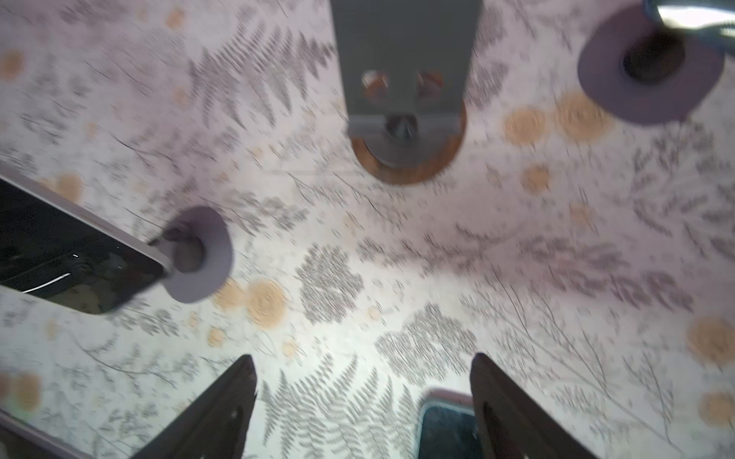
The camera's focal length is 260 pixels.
Straight-line distance, the spot at pixel (108, 185) to the bare stand near (406, 100)?
(A) 18.4 cm (B) 10.6 cm (C) 55.7 cm (D) 32.0 cm
Answer: D
From the camera, how far is the bare stand near (406, 100)?
(A) 14.7 cm (B) 84.3 cm (C) 26.3 cm (D) 47.1 cm
Answer: A
Distance of the spot at pixel (175, 151) relative to the spot at pixel (396, 145)?
(A) 22.1 cm (B) 12.0 cm
Answer: A
What's the z-distance of the spot at pixel (108, 185) from the camera?
(A) 27.2 cm (B) 40.8 cm (C) 61.1 cm (D) 18.2 cm
Answer: A
